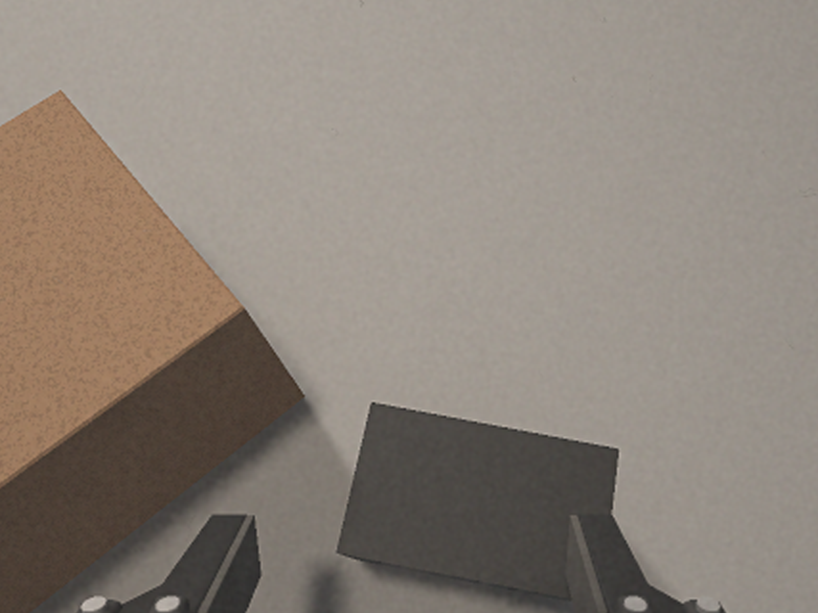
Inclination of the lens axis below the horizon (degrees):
67
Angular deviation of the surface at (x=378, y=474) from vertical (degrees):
90
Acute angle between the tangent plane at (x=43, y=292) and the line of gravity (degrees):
90
